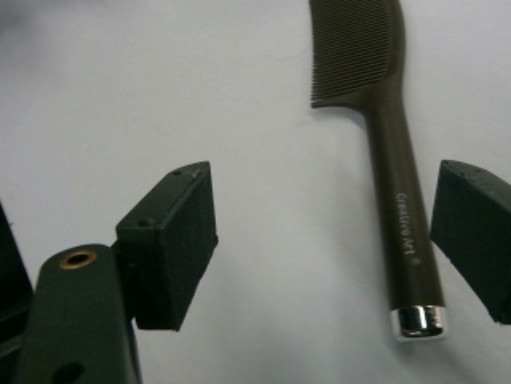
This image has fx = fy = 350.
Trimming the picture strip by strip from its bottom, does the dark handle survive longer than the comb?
no
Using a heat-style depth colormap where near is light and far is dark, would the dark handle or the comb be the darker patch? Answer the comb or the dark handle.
the comb
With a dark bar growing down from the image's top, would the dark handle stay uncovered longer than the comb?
yes
